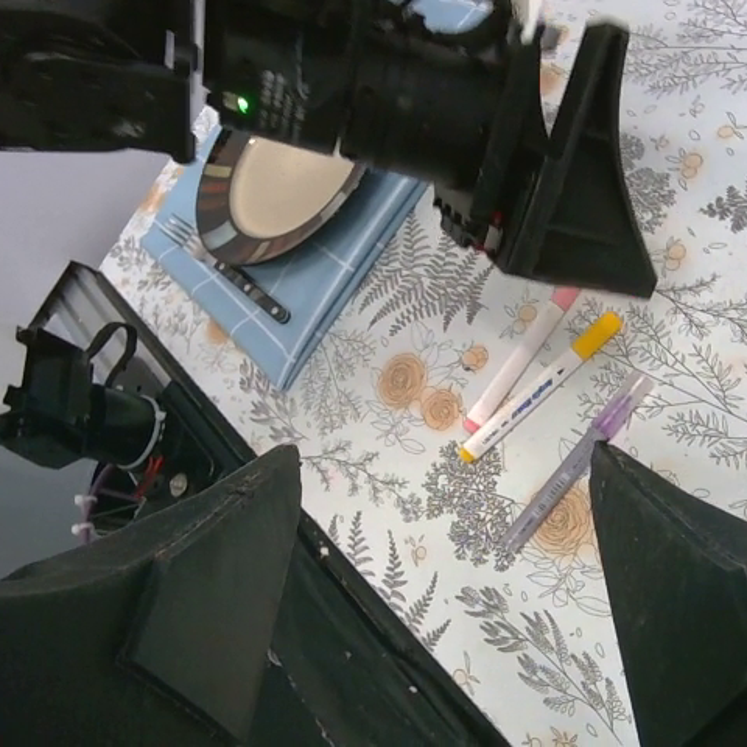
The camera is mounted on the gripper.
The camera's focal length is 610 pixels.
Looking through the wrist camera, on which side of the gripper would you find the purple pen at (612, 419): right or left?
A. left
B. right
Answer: B.
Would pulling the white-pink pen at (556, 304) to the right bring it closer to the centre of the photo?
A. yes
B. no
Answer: B.
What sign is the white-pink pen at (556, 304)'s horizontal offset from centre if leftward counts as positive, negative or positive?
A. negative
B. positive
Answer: A.
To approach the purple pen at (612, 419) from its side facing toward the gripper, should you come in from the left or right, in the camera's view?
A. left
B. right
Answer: A.
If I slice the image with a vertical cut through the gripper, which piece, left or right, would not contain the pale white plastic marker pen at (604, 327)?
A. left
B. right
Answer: A.
